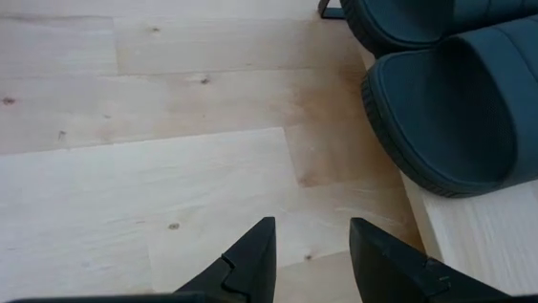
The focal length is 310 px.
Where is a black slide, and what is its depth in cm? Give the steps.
Pixel: (477, 102)
Edges: (467, 33), (509, 186)
Apparent size = √((509 - 467)² + (186 - 33)²) = 159 px
True size ≈ 8.9 cm
Depth = focal length × true size / apparent size = 310 × 8.9 / 159 = 17.4 cm
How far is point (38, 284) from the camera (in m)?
0.157
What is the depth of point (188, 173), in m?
0.195
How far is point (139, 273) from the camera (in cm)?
17.1
